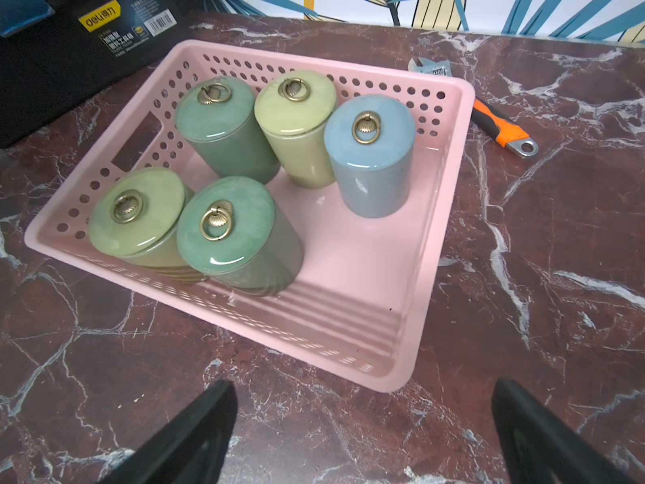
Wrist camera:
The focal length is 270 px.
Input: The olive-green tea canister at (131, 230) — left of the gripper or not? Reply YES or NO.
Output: YES
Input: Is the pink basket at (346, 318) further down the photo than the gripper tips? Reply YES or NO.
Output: NO
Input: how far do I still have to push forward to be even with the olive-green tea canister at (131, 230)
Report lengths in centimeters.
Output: 12.5 cm
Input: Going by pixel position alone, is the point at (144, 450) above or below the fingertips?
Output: below
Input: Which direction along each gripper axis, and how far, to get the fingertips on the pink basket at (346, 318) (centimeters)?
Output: left by 1.7 cm, down by 9.3 cm, forward by 13.9 cm
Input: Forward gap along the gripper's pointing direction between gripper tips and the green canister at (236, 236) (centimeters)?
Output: 11.8 cm
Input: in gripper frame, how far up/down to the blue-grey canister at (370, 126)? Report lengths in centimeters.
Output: up by 6.4 cm
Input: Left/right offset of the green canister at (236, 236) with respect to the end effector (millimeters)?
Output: left by 95 mm
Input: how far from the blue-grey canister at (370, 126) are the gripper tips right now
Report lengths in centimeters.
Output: 18.7 cm
